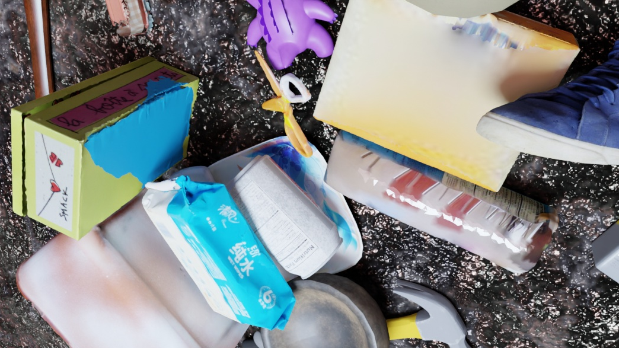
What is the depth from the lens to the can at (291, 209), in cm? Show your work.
Opposite edges: (238, 172), (326, 263)
True size across the line of sight ≈ 14.4 cm
Size in pixels = √((326 - 238)² + (263 - 172)²) = 127 px
Focal length ≈ 540 px
Distance from the camera = focal length · true size / size in pixels = 540 · 14.4 / 127 = 61.2 cm
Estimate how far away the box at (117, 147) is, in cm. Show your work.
Opposite edges: (11, 170), (195, 99)
True size across the line of sight ≈ 21.4 cm
Size in pixels = √((195 - 11)² + (170 - 99)²) = 197 px
Distance from the camera = focal length · true size / size in pixels = 540 · 21.4 / 197 = 58.7 cm
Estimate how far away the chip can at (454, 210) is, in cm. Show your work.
Opposite edges: (331, 147), (546, 245)
True size across the line of sight ≈ 24.4 cm
Size in pixels = √((546 - 331)² + (245 - 147)²) = 236 px
Distance from the camera = focal length · true size / size in pixels = 540 · 24.4 / 236 = 55.8 cm
